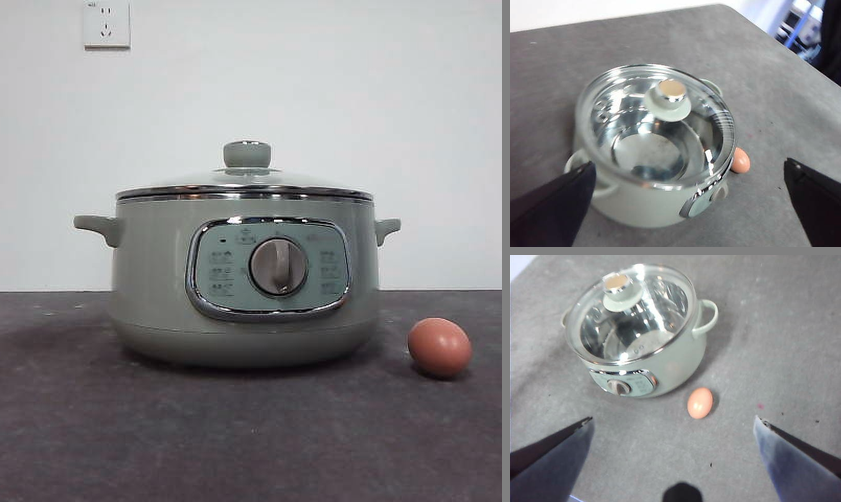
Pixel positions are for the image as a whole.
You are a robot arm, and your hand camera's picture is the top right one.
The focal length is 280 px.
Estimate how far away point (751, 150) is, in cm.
61.4
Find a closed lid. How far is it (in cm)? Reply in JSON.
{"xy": [655, 126], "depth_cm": 53.0}
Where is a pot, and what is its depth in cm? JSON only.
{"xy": [650, 154], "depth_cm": 50.4}
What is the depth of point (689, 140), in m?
0.528
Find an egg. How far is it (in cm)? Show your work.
Position in the image: (739, 161)
Edge pixels: (739, 173), (744, 150)
Span in pixels = sqrt((744 - 739)^2 + (173 - 150)^2) = 24 px
Physical span: about 4.6 cm
Depth = focal length * physical span / span in pixels = 280 * 4.6 / 24 = 53.7 cm
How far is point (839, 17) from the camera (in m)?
1.397
